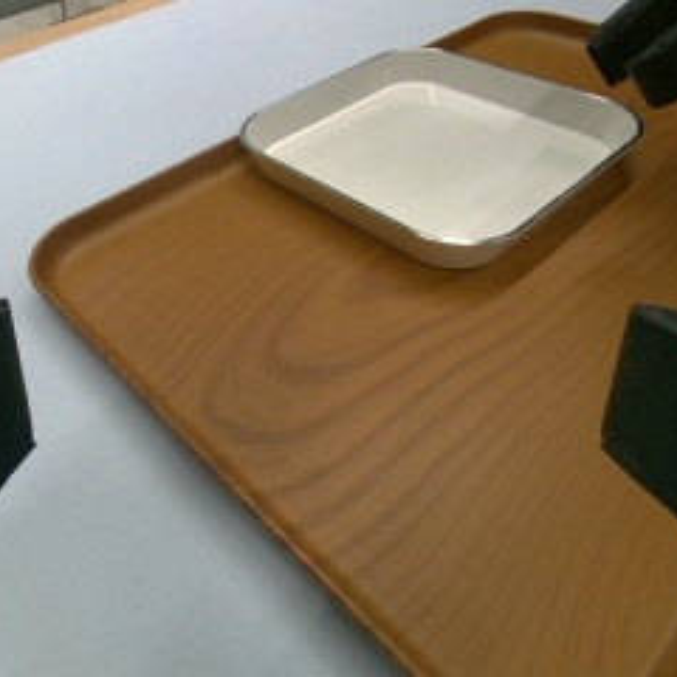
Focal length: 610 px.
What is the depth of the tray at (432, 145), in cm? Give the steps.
Physical size ≈ 15.1 cm
Opposite edges: (272, 107), (567, 196)
Apparent size = √((567 - 272)² + (196 - 107)²) = 308 px
Distance from the camera = focal length · physical size / apparent size = 610 · 15.1 / 308 = 29.9 cm
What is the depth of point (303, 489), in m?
0.185
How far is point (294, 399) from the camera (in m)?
0.209
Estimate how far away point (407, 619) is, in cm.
15.7
